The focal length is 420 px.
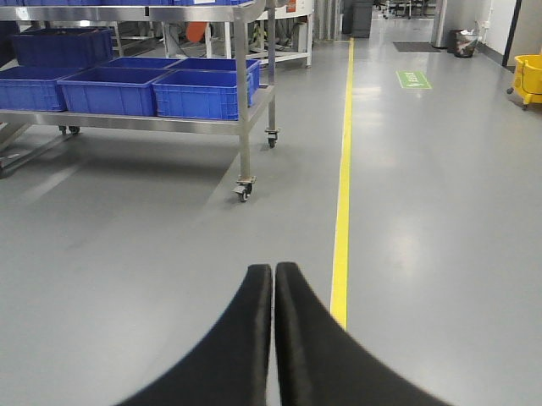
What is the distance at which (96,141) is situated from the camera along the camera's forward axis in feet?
8.41

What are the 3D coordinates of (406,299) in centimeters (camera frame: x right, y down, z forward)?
(46.6, 38.4, 146.1)

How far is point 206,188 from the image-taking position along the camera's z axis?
2.01 m

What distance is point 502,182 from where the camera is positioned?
2245mm

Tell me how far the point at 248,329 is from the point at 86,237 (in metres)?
1.74

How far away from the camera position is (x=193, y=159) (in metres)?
2.31

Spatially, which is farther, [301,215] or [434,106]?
[434,106]

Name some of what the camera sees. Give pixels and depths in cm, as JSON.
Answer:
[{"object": "blue bin", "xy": [204, 94], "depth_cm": 174.4}, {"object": "yellow bucket", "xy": [527, 80], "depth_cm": 333.0}]

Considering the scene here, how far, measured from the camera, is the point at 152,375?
3.522 feet

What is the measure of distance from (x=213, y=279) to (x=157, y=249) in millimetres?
295

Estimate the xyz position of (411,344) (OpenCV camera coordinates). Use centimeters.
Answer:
(42.5, 47.4, 128.7)

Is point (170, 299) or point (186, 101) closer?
point (170, 299)

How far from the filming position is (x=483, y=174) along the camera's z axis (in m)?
2.33

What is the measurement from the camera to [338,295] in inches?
58.44

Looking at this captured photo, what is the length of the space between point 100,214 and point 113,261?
14.87 inches

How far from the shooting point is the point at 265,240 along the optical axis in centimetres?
179.6

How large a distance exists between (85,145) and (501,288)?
2246mm

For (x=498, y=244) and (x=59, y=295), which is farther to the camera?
(x=498, y=244)
